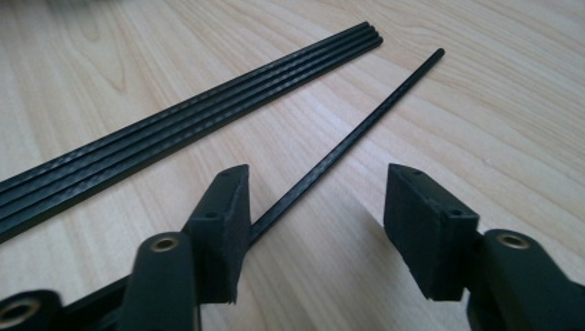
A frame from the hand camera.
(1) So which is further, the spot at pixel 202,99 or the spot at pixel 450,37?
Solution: The spot at pixel 450,37
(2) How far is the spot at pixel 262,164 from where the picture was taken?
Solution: ~0.125 metres
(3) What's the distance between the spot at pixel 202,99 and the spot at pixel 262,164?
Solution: ~0.045 metres
